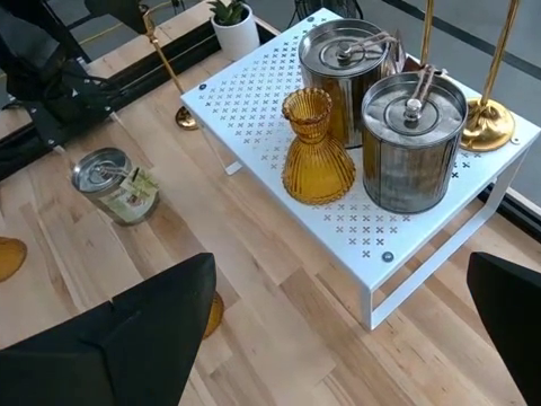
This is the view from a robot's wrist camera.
the silver tin at 409,147 L-R distance from jaws (centimeters; count right as positive): +5
end effector to the silver tin at 409,147 axial (centimeters): 15
